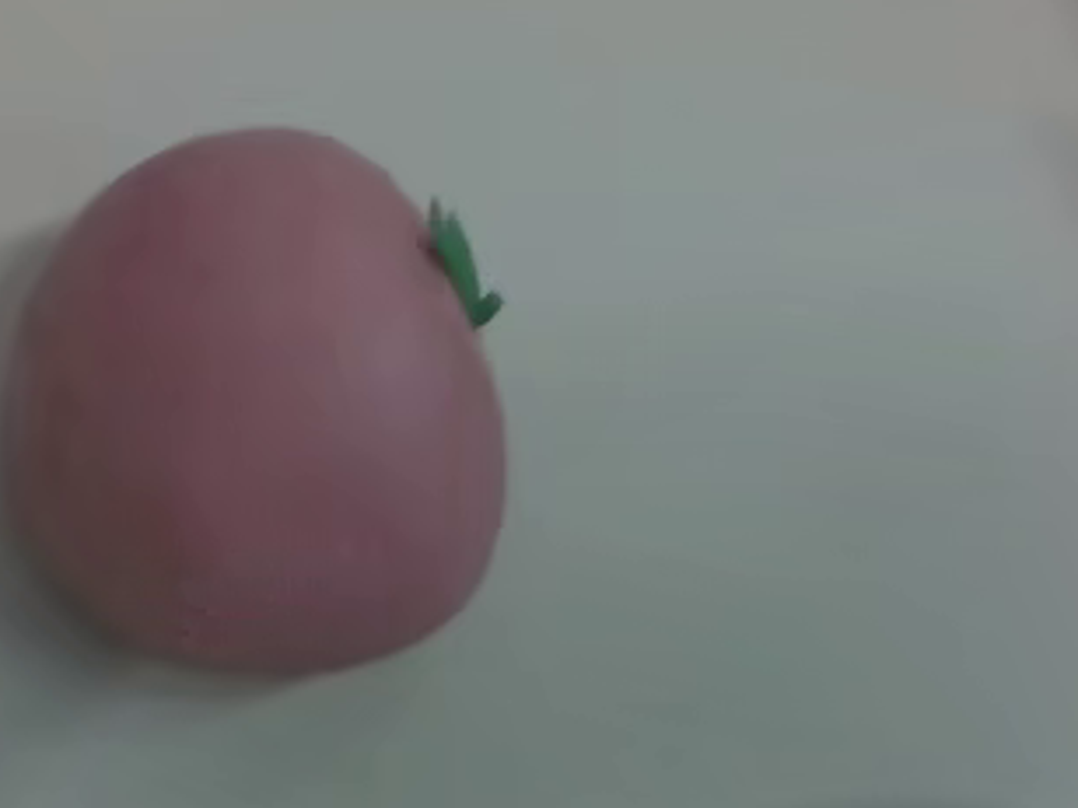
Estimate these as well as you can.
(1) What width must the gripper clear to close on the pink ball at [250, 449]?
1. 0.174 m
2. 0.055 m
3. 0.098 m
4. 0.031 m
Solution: 2. 0.055 m
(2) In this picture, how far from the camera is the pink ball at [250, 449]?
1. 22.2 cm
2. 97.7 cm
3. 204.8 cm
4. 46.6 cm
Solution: 1. 22.2 cm
